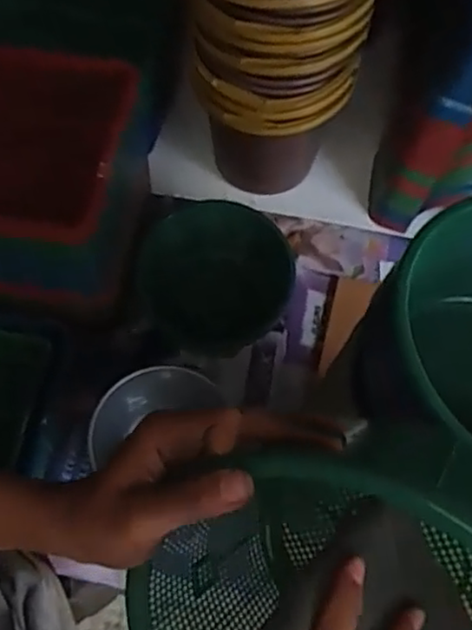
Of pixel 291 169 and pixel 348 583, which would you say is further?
pixel 291 169

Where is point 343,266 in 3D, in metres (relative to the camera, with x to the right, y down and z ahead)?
(0.196, -0.089, 1.231)

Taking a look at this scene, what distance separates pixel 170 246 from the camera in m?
1.045

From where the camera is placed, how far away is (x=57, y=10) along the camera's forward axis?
1104 millimetres

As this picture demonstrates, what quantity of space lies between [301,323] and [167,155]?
0.388 m

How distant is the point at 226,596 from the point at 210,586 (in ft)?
0.042

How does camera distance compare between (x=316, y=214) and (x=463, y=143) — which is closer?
(x=463, y=143)

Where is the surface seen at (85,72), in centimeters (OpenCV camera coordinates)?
(-20.3, -32.5, 88.8)

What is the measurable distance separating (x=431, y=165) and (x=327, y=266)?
0.893 ft

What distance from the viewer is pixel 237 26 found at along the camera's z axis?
864 mm

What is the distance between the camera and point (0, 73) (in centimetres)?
87.7

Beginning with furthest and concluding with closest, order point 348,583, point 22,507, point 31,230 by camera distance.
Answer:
1. point 31,230
2. point 22,507
3. point 348,583

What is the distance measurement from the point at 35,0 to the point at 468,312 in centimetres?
89.1

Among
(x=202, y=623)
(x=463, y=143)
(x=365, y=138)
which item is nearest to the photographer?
(x=202, y=623)

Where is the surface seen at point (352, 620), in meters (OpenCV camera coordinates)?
(0.054, 0.143, 0.312)

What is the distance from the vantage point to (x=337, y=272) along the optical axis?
4.006 ft

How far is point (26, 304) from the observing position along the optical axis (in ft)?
3.214

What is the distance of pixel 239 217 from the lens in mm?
1060

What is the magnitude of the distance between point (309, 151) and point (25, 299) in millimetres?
738

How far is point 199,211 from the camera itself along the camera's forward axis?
3.520 feet

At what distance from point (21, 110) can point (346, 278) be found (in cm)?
62.8

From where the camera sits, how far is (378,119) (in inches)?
53.95

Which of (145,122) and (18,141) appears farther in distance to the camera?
(145,122)
